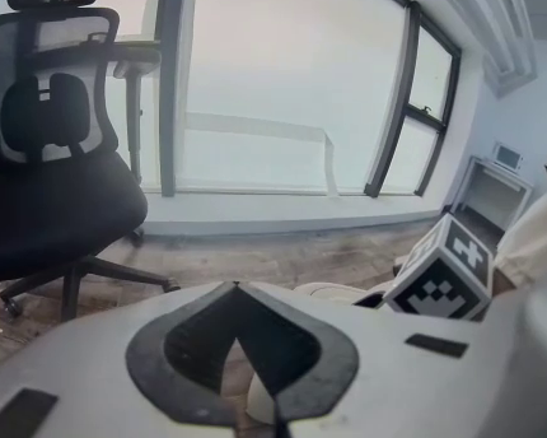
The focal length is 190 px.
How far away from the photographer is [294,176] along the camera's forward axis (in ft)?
4.44

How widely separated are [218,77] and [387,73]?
4.198 feet

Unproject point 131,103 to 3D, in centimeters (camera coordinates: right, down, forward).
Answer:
(-34.0, -27.6, 32.9)

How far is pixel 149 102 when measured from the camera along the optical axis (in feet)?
2.43

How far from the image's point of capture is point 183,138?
0.94 metres

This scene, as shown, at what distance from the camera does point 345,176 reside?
60.48 inches

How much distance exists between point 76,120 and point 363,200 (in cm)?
184.2

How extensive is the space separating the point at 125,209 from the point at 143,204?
0.152ft

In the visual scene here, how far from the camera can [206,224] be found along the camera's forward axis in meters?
0.92

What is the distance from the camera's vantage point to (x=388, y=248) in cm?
120.6

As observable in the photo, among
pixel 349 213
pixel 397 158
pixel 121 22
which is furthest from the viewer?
pixel 397 158

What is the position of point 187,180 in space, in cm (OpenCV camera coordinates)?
(-53.4, -23.6, 109.5)

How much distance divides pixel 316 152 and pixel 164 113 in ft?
3.31

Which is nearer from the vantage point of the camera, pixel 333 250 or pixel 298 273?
pixel 298 273

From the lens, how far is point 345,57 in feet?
3.22

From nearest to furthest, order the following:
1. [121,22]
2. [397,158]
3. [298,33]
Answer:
[121,22] < [298,33] < [397,158]

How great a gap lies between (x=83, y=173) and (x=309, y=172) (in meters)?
1.31

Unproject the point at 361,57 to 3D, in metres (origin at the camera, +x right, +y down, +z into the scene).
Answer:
(0.669, -1.054, 1.016)

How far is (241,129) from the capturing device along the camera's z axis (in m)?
1.03

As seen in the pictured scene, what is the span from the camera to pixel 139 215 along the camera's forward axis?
1.107ft

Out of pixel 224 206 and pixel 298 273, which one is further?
pixel 224 206

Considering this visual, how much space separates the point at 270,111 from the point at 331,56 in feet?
1.81
